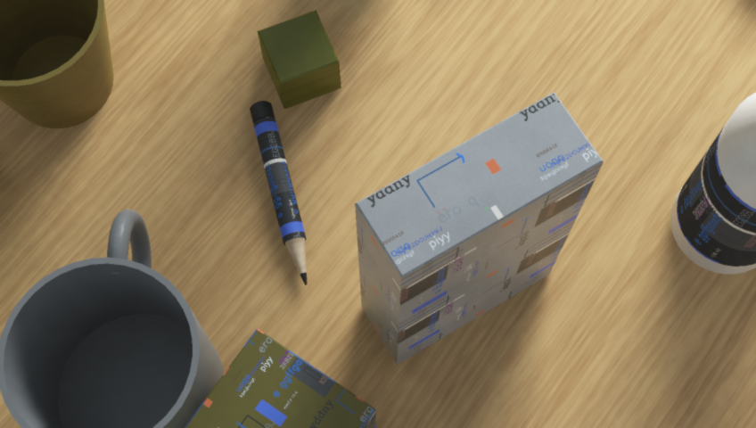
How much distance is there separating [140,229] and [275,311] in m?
0.088

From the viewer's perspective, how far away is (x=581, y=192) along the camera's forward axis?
1.661 feet

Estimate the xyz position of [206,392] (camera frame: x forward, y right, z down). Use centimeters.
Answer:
(55.5, -8.2, 8.5)

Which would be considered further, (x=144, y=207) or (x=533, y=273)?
(x=144, y=207)

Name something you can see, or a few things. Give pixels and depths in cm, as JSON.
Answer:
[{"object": "marker", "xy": [280, 184], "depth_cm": 64.2}, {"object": "box", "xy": [472, 226], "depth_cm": 47.0}]

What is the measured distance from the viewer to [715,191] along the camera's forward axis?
568 millimetres

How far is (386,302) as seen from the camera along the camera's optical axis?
537 mm

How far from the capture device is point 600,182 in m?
0.655

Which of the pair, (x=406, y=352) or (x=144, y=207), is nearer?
(x=406, y=352)

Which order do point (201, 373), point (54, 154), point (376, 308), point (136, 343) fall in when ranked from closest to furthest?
point (201, 373), point (376, 308), point (136, 343), point (54, 154)

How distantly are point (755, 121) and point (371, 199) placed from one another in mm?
185

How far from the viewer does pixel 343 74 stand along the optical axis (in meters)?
0.678

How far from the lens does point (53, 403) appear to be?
0.601 meters

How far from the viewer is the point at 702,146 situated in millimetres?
662

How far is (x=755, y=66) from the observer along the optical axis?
26.71 inches

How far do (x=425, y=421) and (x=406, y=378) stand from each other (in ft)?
0.081

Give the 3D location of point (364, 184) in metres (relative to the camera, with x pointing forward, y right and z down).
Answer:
(0.655, -0.008, -0.017)

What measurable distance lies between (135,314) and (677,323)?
29.1 cm
